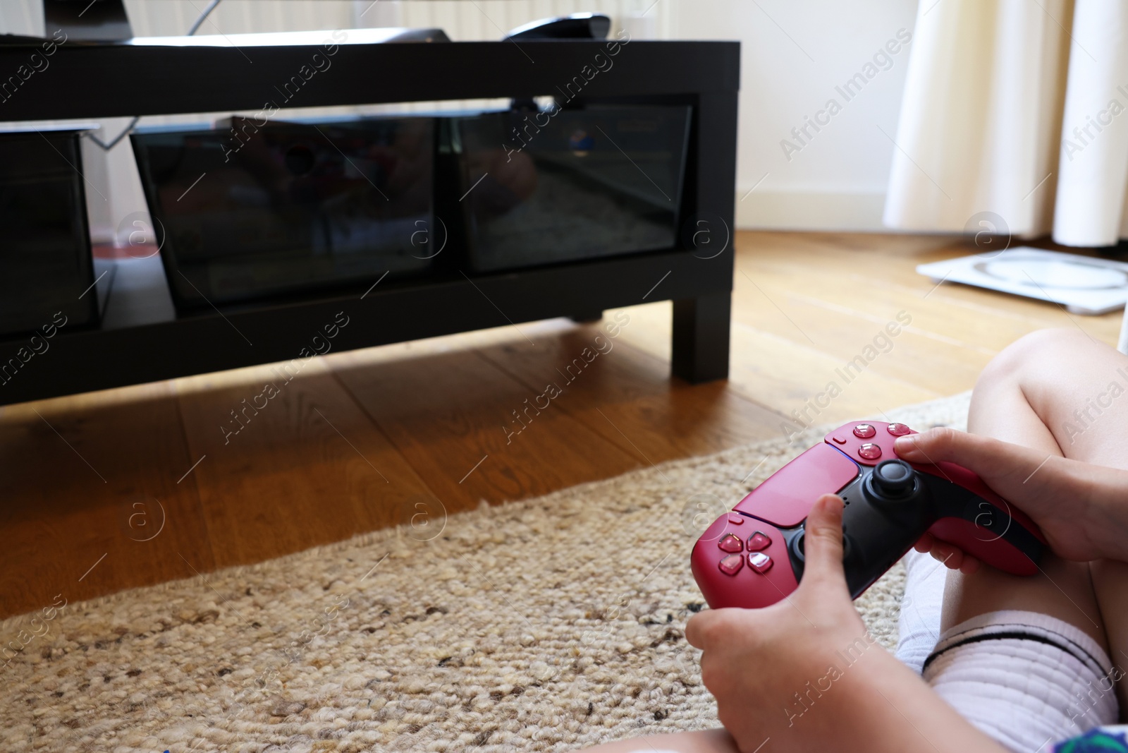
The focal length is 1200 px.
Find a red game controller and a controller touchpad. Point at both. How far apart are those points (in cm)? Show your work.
Red game controller: at (870, 519), depth ≈ 50.6 cm
Controller touchpad: at (800, 487), depth ≈ 52.8 cm
Difference in the image plane ≈ 2.8 cm
Depth difference = 52.8 - 50.6 = 2.2 cm
Distance = sqrt(difference in the image plane^2 + depth difference^2) = sqrt(2.8^2 + 2.2^2) = 3.6 cm
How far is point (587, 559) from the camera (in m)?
0.711
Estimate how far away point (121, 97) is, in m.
0.734
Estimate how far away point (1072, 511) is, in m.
0.518
